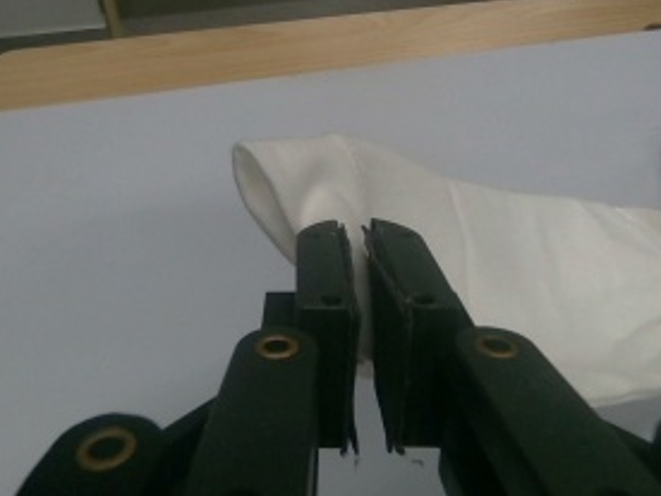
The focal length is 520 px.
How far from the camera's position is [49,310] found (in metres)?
0.226

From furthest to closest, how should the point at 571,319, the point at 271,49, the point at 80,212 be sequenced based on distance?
the point at 271,49 > the point at 80,212 > the point at 571,319

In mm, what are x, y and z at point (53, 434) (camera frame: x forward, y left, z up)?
(195, 107, -72)

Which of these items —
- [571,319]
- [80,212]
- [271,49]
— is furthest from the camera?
[271,49]

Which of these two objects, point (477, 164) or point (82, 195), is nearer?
point (82, 195)

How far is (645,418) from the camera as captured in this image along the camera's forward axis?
0.225 m

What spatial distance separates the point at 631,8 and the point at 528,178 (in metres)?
0.298

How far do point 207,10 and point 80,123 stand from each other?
1293 mm

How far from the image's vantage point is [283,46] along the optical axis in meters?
0.394

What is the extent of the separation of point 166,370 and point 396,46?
1.012 feet

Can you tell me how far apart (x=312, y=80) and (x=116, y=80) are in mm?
139

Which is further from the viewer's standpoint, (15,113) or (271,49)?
(271,49)

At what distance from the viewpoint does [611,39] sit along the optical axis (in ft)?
1.346

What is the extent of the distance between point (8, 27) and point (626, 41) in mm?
1309

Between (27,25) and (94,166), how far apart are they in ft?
3.894

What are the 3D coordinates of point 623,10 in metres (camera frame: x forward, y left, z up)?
(0.479, -0.265, 0.215)

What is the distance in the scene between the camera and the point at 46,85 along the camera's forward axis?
0.344 metres

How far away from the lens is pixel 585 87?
1.203 feet

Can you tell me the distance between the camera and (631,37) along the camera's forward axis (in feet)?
1.361

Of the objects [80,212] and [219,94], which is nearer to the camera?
[80,212]

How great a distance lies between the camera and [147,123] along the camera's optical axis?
0.304m

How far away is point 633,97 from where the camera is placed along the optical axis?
0.365 meters

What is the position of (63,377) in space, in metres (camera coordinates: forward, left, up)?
(0.209, 0.110, -0.053)
